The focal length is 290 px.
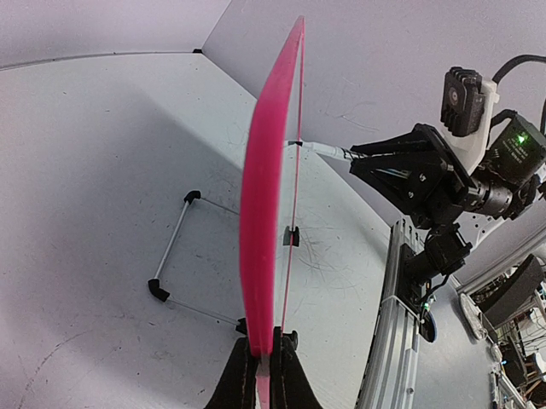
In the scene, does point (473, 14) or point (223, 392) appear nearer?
point (223, 392)

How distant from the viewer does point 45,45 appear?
14.64 inches

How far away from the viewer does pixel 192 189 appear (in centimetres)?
39.6

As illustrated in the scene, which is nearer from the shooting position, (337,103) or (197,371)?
(197,371)

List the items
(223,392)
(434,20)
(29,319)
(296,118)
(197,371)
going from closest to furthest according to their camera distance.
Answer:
(223,392) → (29,319) → (197,371) → (434,20) → (296,118)

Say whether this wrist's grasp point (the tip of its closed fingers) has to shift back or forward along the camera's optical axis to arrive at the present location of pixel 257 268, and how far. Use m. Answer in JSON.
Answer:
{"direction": "back", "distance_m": 0.033}

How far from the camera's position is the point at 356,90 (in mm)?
660

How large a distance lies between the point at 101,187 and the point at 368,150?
0.295 meters

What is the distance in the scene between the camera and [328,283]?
43.1cm

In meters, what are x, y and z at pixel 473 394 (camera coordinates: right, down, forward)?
(0.482, 0.456, 0.447)

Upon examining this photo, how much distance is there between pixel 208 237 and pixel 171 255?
2.42 inches

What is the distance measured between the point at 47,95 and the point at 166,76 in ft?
0.911

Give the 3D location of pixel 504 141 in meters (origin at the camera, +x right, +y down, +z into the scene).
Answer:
(0.234, -0.056, 0.215)

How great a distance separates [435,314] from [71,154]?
76.6cm

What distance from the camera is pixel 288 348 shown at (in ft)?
0.264

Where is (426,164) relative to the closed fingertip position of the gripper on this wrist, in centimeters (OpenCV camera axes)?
(13.5, -8.1, 12.4)

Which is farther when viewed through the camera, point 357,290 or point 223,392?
point 357,290

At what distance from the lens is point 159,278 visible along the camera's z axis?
284 mm

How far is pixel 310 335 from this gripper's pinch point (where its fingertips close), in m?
0.286

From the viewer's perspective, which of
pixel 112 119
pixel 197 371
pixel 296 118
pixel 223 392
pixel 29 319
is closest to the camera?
pixel 223 392

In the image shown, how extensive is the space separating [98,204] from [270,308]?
0.967ft

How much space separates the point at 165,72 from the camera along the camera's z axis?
569 millimetres

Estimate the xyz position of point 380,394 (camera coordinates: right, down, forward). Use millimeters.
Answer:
(160, 270, 319)

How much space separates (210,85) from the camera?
64.6 cm

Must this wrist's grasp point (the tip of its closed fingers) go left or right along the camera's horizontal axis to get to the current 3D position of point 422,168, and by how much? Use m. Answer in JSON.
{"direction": "right", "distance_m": 0.133}

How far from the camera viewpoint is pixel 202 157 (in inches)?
17.89

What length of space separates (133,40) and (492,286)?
1.220 m
